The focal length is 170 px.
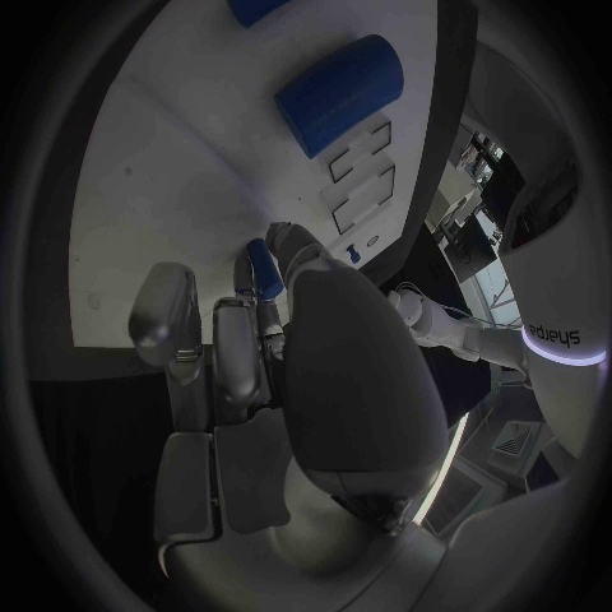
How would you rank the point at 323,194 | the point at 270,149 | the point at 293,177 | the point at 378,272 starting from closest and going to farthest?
the point at 270,149 → the point at 293,177 → the point at 323,194 → the point at 378,272

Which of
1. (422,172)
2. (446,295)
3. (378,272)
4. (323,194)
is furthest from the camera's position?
(446,295)

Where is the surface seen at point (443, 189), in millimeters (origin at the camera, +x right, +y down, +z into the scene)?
(1091, -719, 947)

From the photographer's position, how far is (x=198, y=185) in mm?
76

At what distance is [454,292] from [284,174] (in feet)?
4.889

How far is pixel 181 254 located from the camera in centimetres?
10.0

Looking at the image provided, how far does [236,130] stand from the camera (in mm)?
67

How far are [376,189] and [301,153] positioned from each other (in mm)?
77

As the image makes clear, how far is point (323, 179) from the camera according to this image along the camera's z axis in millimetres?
126

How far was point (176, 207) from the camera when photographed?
0.076m

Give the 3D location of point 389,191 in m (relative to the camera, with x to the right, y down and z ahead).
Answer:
(0.087, -0.090, 0.143)

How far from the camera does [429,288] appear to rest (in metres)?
1.068

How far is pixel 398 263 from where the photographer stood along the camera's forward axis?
0.519 m

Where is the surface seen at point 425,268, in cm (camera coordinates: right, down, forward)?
(93.4, -22.4, 109.7)

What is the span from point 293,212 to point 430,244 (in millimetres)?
1464

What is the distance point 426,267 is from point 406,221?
3.670ft

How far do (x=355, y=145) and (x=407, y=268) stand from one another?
49.79 inches

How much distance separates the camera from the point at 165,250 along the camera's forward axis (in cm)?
8.9

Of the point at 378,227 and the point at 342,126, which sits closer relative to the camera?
the point at 342,126

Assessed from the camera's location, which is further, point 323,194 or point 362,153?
point 323,194

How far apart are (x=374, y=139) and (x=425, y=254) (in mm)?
1378

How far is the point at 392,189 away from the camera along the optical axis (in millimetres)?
141
